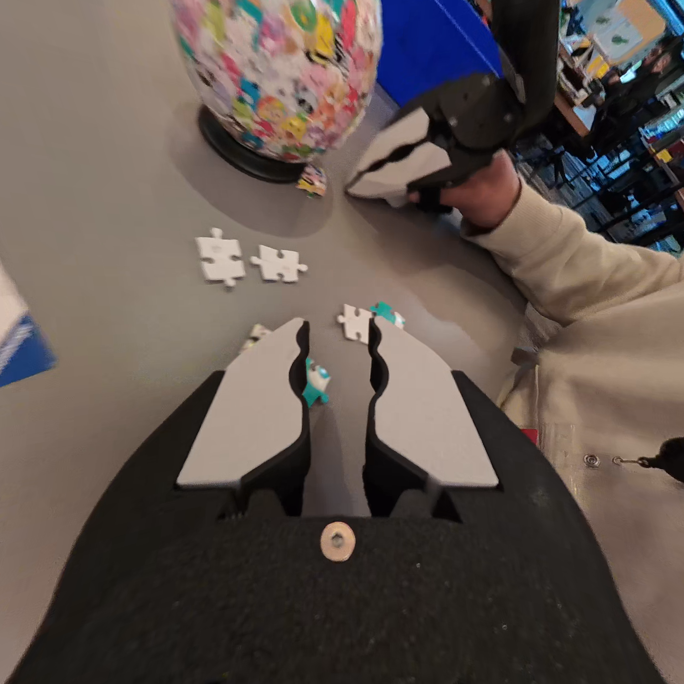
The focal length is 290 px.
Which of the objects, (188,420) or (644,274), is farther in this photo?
(644,274)

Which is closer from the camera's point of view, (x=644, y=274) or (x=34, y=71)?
(x=34, y=71)

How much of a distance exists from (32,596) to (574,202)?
16.535 feet

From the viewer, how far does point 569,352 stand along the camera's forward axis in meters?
0.310

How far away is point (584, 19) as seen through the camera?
1.978m

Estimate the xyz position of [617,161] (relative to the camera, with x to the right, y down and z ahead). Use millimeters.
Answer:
(3774, -2473, 3926)

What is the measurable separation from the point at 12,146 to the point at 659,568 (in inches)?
16.96

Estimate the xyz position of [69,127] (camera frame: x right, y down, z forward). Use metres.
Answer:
(-0.162, -0.128, 0.170)

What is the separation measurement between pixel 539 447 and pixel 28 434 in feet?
1.079

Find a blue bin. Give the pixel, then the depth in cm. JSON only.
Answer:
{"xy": [425, 51], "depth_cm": 36.7}

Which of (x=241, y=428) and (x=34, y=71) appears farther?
(x=34, y=71)

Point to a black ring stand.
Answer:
(240, 155)

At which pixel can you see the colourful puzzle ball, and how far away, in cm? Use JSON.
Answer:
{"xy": [277, 74], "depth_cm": 15.5}

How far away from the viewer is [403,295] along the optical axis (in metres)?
0.266

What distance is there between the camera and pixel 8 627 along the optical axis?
96mm

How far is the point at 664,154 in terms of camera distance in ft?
10.610

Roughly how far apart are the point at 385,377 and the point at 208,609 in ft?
0.216

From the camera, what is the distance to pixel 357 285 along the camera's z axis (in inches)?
9.46

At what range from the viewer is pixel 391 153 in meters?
0.262

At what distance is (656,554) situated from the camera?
0.566 ft
